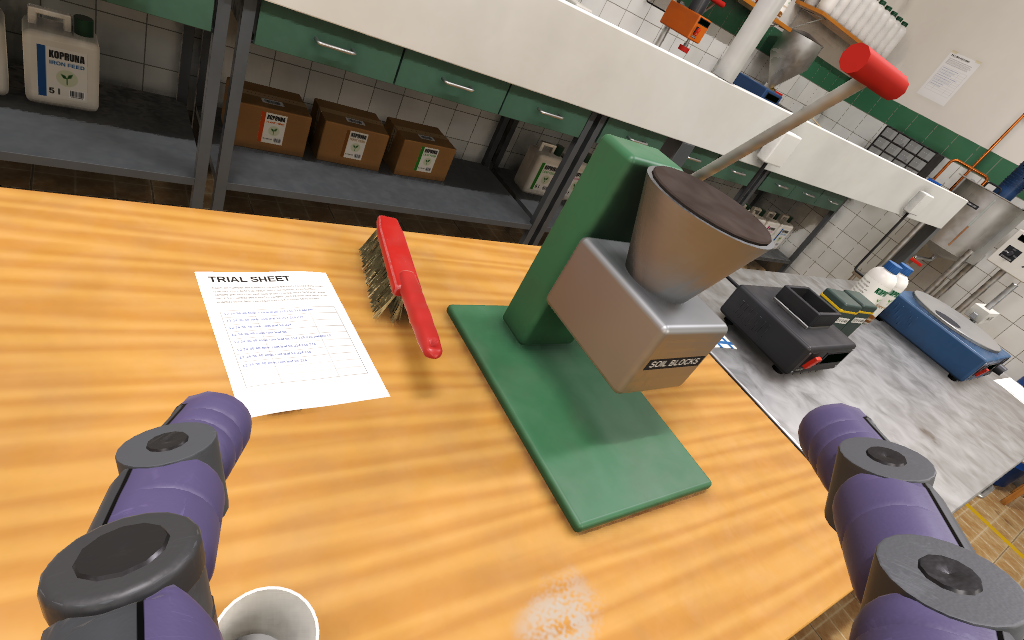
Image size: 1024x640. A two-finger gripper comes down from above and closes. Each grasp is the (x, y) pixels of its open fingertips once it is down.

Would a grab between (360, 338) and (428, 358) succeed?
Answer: No

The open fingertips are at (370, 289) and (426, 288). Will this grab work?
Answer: Yes

